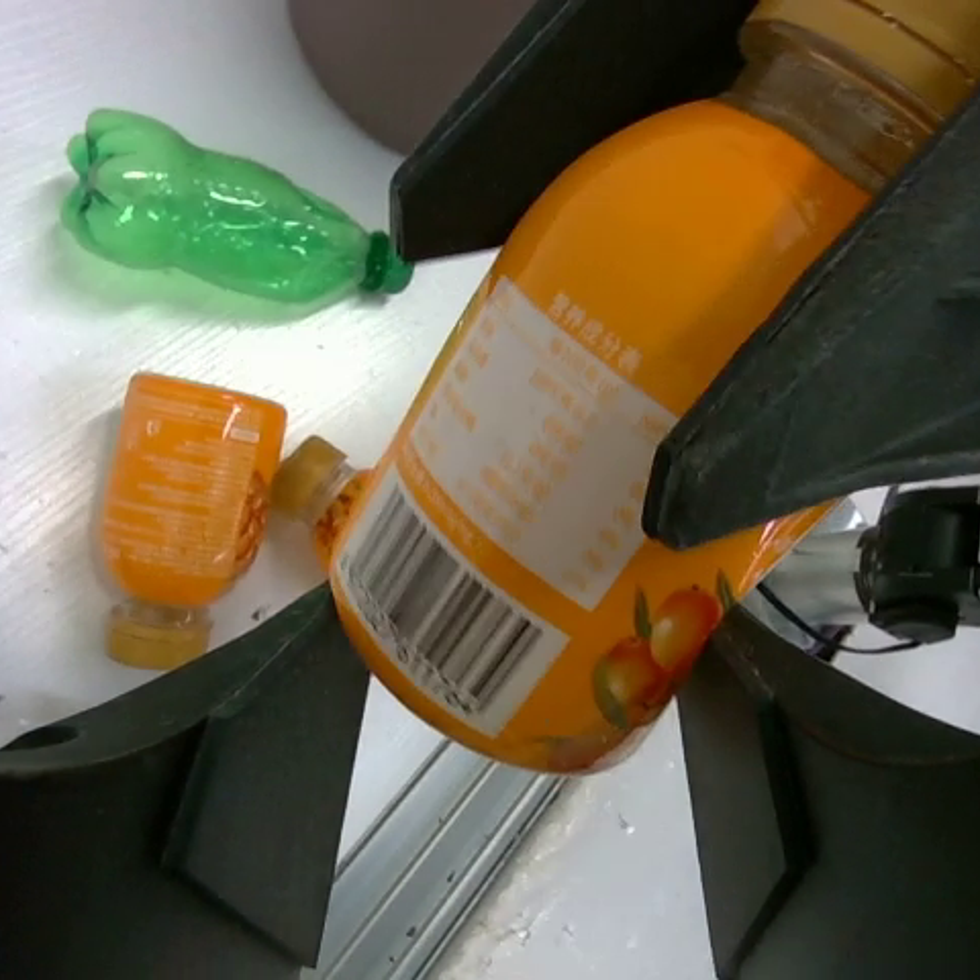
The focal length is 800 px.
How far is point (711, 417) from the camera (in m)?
0.079
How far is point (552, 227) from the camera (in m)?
0.101
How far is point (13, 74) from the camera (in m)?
0.345
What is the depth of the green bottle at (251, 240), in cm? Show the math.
Actual size: about 14.3 cm
Edge pixels: (69, 163), (370, 291)
Apparent size = sqrt((370 - 69)^2 + (291 - 163)^2) = 327 px
Depth = focal length * actual size / apparent size = 800 * 14.3 / 327 = 35.0 cm
